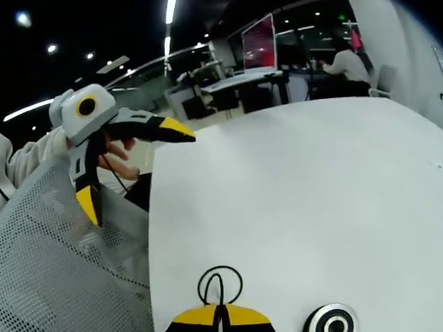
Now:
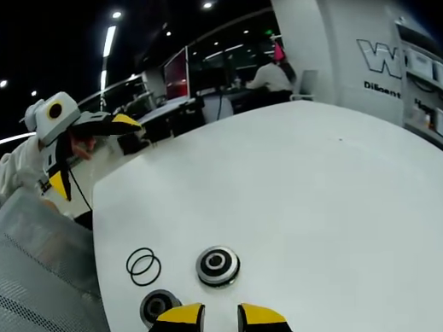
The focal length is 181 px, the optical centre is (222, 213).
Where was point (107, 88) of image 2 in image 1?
[171, 54]
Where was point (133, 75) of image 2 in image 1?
[199, 44]
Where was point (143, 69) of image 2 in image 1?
[210, 39]
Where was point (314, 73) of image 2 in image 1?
[393, 71]
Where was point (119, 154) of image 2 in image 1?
[184, 117]
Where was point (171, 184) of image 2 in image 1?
[264, 173]
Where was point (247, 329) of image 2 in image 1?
on the gripper
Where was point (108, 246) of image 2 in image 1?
[170, 245]
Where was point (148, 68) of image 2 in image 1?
[215, 38]
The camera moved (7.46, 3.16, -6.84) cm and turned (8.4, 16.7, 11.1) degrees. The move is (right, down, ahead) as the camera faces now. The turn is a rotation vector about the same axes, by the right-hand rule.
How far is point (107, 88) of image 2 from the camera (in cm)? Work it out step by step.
Same point in image 1: (171, 54)
Lens distortion: too large to triangulate
Estimated depth ~ 294.1 cm
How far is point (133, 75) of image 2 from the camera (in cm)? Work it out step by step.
Same point in image 1: (199, 44)
Lens distortion: too large to triangulate
Estimated depth ~ 310.6 cm
